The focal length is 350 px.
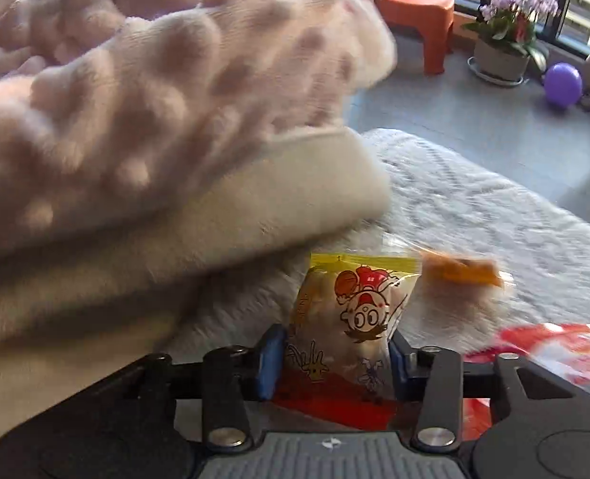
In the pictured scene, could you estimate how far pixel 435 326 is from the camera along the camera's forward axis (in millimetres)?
170

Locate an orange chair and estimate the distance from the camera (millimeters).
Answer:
[416, 14], 1191 millimeters

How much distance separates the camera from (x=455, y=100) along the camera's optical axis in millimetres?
1217

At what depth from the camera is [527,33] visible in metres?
1.103

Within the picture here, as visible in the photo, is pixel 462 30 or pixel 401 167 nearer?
pixel 401 167

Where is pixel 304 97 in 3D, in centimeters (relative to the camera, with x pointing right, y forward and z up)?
(0.2, 10.4, 4.4)

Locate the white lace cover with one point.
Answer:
(541, 237)

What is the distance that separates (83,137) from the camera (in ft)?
0.221

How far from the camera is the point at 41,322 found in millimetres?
99

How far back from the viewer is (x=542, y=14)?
1020 mm

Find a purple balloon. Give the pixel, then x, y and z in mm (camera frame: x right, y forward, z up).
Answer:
(563, 83), at (1121, 1089, 692)

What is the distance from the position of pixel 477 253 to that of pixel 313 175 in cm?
11.0

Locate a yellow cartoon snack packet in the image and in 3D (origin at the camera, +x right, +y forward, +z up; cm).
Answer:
[355, 313], at (2.0, 11.4, -2.5)

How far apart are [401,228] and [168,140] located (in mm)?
158

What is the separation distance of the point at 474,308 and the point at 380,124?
1088mm

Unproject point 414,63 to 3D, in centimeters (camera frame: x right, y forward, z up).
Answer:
(52.1, 140.2, 80.6)

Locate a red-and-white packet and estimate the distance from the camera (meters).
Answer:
[560, 350], 0.137 meters

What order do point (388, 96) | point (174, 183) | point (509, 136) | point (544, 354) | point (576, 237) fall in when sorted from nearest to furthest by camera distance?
1. point (174, 183)
2. point (544, 354)
3. point (576, 237)
4. point (509, 136)
5. point (388, 96)

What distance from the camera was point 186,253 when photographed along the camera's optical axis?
12.7 cm

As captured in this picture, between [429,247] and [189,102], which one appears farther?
[429,247]

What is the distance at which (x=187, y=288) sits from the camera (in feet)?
0.620

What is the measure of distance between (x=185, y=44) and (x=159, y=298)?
0.429ft

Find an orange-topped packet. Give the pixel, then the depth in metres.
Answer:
[458, 280], 0.171 metres
